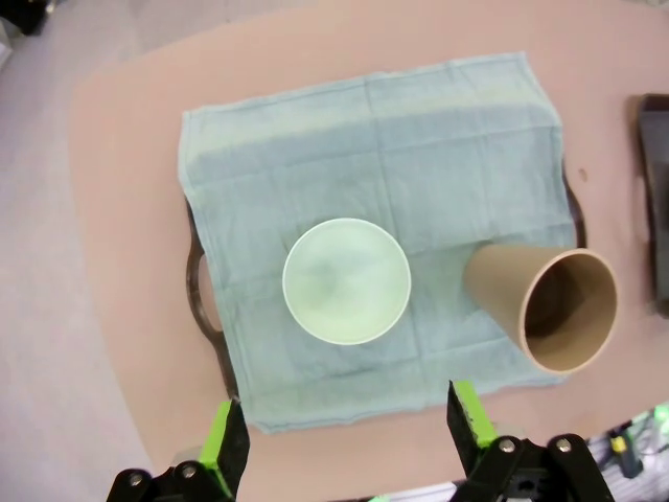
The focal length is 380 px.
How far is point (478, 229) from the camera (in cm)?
36.9
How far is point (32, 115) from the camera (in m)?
1.006
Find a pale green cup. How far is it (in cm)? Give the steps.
Position in the image: (347, 274)
Edge pixels: (282, 281), (410, 281)
Apparent size = 410 - 282 = 128 px
Physical size ≈ 11.8 cm
Depth = focal length · physical size / apparent size = 380 · 11.8 / 128 = 35.0 cm
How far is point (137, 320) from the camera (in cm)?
38.4
